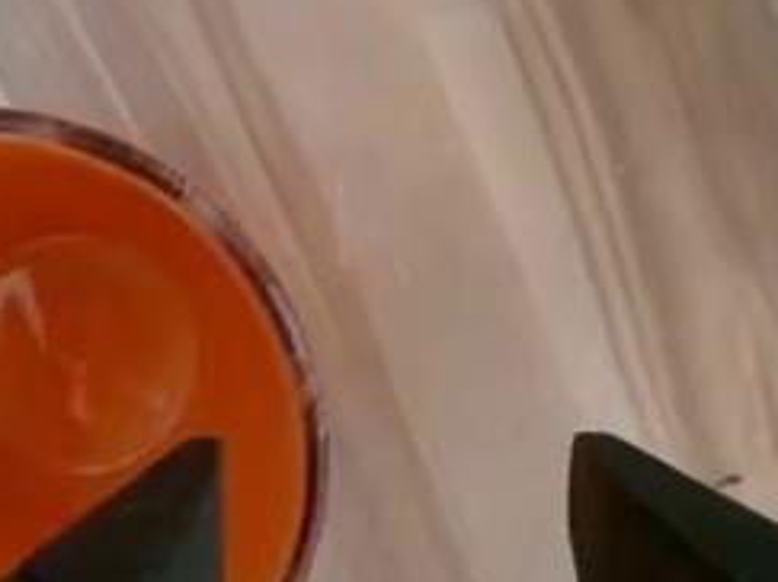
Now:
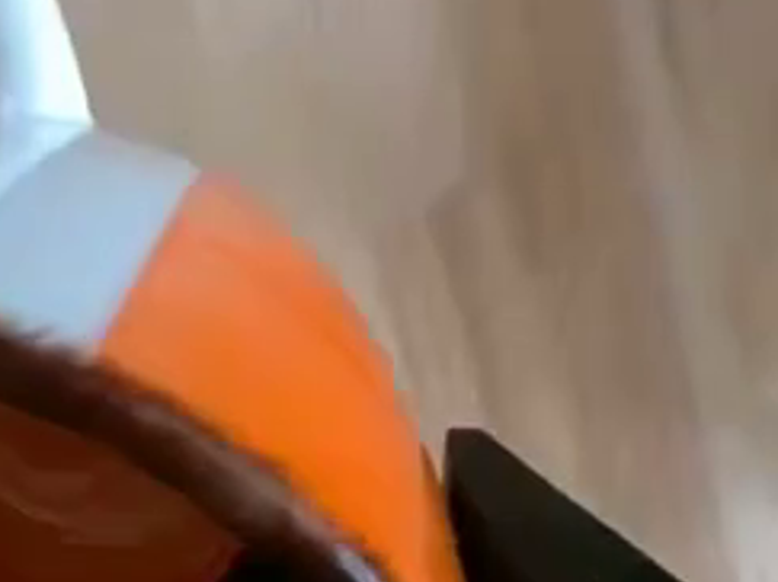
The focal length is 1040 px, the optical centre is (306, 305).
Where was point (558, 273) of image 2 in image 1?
[666, 22]
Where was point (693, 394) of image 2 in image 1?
out of view
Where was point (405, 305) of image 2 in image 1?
[528, 58]
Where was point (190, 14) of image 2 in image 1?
out of view
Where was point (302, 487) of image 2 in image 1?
moved
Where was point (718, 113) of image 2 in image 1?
out of view
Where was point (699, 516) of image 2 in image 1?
out of view
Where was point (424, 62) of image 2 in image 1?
out of view
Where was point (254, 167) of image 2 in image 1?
out of view
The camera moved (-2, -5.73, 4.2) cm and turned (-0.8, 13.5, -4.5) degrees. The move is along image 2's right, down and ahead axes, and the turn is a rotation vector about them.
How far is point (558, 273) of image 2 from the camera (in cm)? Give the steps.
In image 1: (666, 22)
Lens distortion: small
Without the rotation = (666, 22) rotated by (0.8, -13.5, 4.5) degrees = (429, 40)
Parallax in y = 40 - 273 = -233 px
Pixels from centre = 40 - 305 = -265 px
Depth = (focal length * move down - pixels from centre * move ahead) / parallax = (1040 * (-5.73) - (-265) * 4.2) / (-233) = (-5959.2 - (-1113)) / (-233) = -4846.2 / (-233) = 20.8 cm
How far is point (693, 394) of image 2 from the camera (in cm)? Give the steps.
In image 1: out of view, so can't triangulate
Depth: about 21.9 cm
